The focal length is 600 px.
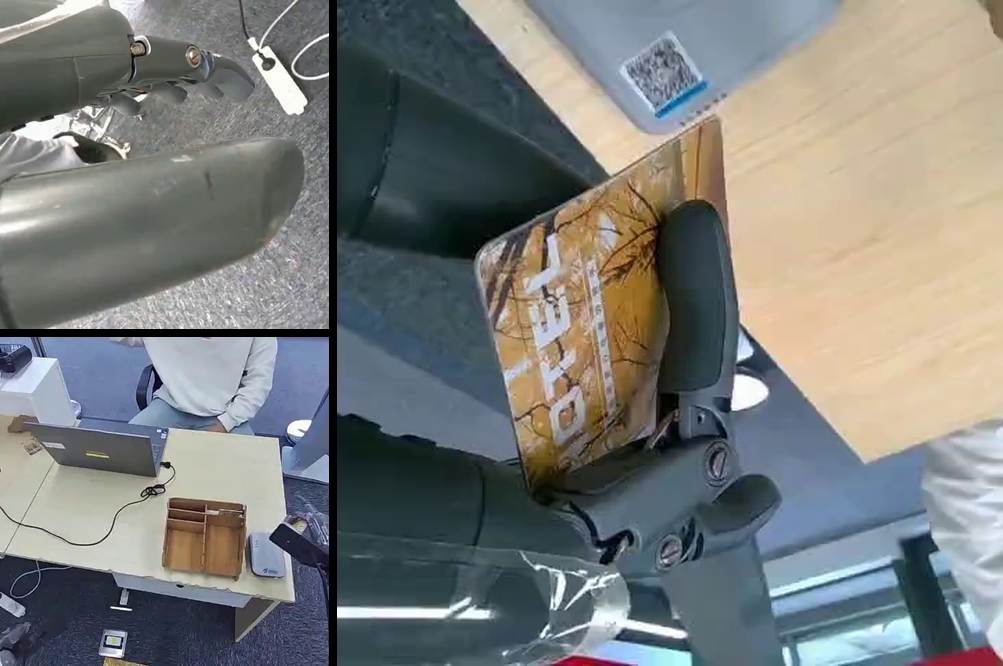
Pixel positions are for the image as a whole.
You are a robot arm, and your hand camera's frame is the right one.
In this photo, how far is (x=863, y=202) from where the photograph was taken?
31.1cm

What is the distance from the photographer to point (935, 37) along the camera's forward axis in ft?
0.798

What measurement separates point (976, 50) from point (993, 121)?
43 mm

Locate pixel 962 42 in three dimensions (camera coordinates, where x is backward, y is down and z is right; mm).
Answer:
(-247, -121, 121)

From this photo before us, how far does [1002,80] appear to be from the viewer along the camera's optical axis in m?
0.264

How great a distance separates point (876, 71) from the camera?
25.2 centimetres

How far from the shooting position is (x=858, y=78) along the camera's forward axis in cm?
25.4

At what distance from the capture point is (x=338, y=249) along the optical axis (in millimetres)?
1171

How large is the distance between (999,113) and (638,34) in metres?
0.184

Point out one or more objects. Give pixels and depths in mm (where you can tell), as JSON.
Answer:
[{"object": "sensor", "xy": [672, 42], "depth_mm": 200}, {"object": "yellow-orange card", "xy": [590, 335]}]

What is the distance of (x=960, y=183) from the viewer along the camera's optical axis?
0.312 meters

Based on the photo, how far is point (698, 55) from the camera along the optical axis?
205 mm

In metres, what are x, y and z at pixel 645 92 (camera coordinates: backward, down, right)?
(-0.214, -0.086, -0.009)

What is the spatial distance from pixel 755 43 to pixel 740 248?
0.133 meters
